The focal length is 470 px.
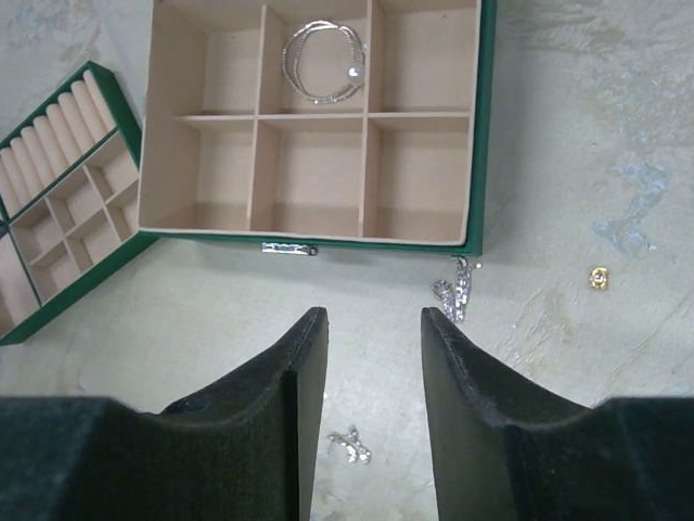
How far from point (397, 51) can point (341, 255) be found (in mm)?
147

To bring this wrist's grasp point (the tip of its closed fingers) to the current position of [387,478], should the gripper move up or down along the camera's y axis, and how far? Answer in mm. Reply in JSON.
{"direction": "down", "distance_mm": 135}

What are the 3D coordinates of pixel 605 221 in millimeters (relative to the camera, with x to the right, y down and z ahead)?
(160, -24, 280)

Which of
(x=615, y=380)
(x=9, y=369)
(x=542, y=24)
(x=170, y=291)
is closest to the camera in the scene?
(x=615, y=380)

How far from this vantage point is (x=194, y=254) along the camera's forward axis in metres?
0.388

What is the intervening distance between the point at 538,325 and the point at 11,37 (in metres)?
0.541

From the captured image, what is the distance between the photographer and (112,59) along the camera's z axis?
425 millimetres

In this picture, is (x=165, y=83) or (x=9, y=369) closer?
(x=165, y=83)

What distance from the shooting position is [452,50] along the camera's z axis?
1.022 ft

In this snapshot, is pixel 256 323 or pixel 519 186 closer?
pixel 519 186

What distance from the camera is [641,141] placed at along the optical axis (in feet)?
0.898

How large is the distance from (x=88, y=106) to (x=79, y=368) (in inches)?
8.90

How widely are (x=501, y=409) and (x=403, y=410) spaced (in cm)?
26.7

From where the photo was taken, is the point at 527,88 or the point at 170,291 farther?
the point at 170,291

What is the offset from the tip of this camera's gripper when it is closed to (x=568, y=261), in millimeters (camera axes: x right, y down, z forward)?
(131, -17, 137)

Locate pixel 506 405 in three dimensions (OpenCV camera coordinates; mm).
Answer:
(25, 22, 71)

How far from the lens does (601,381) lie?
27.8cm

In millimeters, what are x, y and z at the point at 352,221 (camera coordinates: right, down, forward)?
(5, -27, 334)

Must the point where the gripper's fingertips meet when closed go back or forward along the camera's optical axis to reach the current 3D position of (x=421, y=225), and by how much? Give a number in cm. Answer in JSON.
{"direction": "forward", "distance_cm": 16.7}

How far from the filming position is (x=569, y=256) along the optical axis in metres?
0.286

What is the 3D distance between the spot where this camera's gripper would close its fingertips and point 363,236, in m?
0.155

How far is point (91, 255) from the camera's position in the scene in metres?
0.425

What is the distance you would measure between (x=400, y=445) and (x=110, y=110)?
1.139 feet

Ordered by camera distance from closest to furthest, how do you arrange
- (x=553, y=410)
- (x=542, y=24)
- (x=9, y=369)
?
1. (x=553, y=410)
2. (x=542, y=24)
3. (x=9, y=369)

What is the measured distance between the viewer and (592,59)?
11.22 inches

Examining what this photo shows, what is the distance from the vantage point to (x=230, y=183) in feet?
1.218

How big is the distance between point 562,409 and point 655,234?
0.838ft
